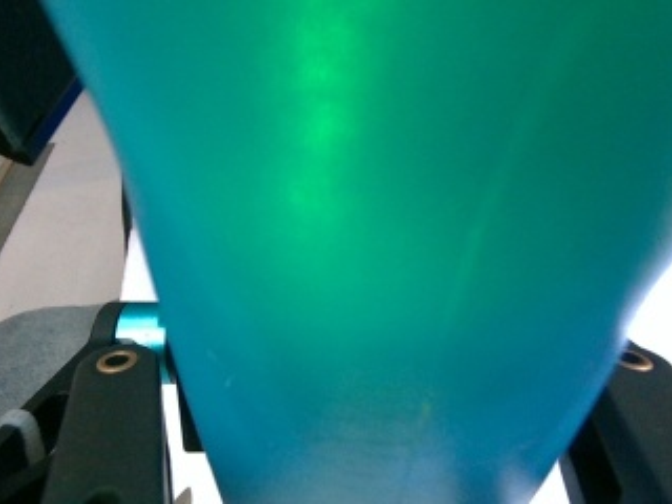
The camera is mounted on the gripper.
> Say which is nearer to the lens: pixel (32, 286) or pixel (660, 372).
pixel (660, 372)
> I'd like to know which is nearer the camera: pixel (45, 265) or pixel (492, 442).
pixel (492, 442)
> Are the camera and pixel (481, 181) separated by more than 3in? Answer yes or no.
no
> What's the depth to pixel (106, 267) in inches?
roughly 52.6in
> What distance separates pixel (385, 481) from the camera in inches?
roughly 2.6in
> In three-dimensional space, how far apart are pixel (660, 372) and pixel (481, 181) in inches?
roughly 2.4in
